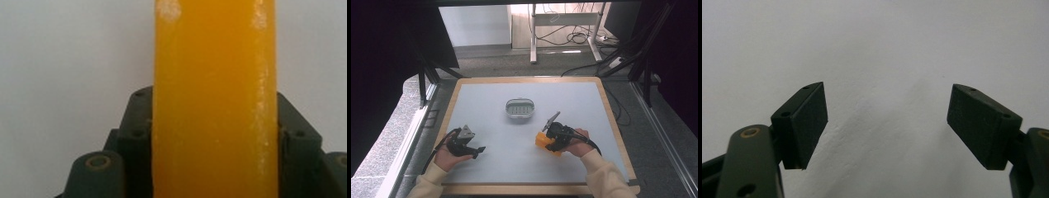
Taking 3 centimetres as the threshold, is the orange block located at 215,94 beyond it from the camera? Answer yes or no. Yes
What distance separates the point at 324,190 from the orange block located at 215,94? 3.2 centimetres
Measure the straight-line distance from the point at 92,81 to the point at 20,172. 5.8 centimetres
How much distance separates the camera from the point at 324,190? 6.7 centimetres
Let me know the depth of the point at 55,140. 16.0 centimetres
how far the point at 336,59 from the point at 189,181 12.9 centimetres
